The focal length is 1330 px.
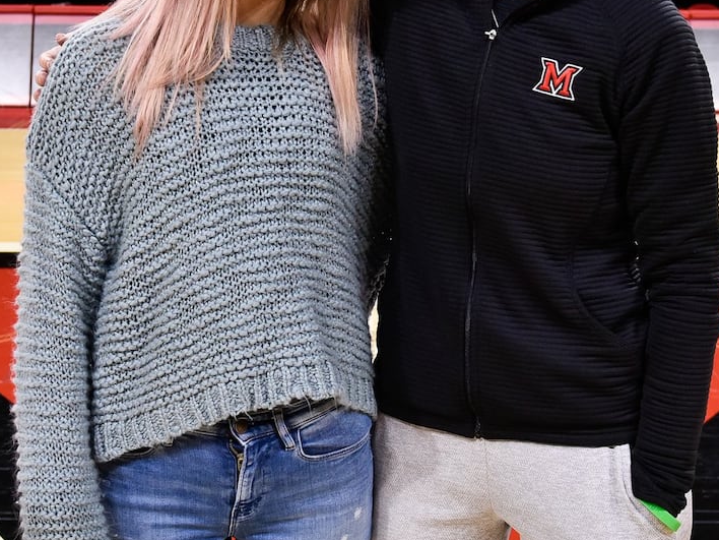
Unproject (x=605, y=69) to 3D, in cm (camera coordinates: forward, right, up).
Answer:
(154, 29, 23)

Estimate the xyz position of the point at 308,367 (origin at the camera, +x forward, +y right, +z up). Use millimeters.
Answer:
(1528, -59, -112)

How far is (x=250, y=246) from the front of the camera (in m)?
1.51

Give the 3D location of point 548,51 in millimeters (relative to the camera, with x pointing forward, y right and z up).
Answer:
(1577, 225, 260)

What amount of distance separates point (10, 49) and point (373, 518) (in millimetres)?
8893

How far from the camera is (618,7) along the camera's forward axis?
1554mm

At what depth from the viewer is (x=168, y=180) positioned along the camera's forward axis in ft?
4.91

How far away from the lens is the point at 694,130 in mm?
1535

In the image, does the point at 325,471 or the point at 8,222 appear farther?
the point at 8,222

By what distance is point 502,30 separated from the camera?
1.61m

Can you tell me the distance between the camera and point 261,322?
4.97ft

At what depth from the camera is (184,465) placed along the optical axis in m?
1.53

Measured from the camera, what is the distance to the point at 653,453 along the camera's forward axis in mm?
1586

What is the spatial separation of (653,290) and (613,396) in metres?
0.14

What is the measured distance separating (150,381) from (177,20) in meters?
0.41

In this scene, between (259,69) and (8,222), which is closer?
(259,69)

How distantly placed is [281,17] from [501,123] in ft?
0.97

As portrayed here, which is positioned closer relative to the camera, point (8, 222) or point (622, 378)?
point (622, 378)

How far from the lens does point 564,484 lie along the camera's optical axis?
1.63 metres

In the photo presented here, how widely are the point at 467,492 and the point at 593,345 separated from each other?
0.82 ft

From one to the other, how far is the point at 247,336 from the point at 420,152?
1.06ft
